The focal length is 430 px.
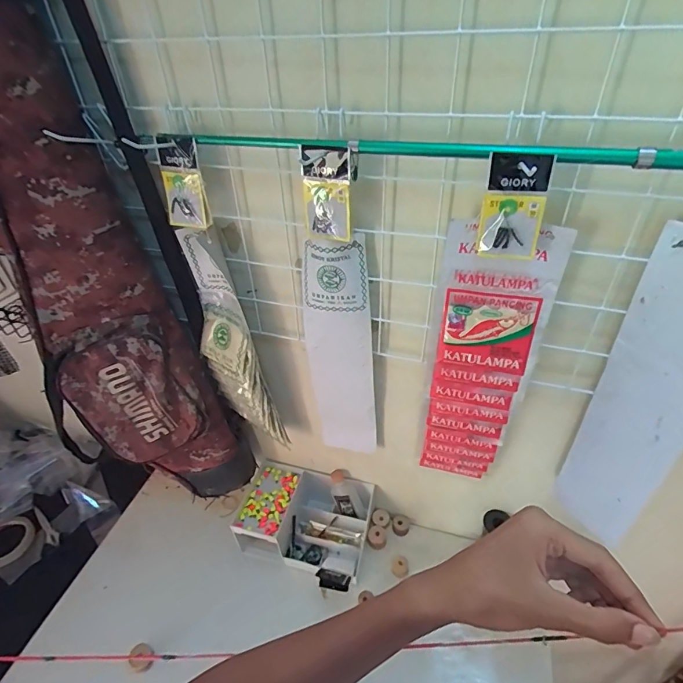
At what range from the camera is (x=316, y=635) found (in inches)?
12.68

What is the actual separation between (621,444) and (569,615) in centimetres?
29.5

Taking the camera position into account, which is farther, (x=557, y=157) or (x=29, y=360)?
(x=29, y=360)

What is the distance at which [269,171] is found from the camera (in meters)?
0.467

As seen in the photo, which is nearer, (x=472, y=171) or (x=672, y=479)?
(x=472, y=171)

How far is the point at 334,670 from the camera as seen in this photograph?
30.8 centimetres

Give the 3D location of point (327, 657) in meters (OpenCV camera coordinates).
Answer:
(-0.010, 0.226, 0.306)

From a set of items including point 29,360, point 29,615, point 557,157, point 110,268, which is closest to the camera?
point 557,157

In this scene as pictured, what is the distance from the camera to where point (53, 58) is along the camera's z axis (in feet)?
1.550

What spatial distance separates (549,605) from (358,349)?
35.3 cm

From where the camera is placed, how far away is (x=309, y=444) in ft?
2.605

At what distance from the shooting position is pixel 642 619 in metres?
0.262

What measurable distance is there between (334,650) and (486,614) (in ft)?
0.368

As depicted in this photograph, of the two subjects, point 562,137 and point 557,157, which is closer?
point 557,157

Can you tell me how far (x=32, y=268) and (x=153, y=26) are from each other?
29.3cm

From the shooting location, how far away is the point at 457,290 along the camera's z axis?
1.537ft

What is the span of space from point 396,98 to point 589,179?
0.195 metres

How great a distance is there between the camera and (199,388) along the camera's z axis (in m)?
0.635

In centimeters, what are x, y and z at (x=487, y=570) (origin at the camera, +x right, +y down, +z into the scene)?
(9.7, 15.3, 28.5)

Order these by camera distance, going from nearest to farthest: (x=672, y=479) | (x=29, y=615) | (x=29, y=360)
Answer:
(x=672, y=479) < (x=29, y=615) < (x=29, y=360)

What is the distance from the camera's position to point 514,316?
467mm

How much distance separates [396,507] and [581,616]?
560 mm

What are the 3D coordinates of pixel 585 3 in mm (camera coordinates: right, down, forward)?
(182, -252, 318)
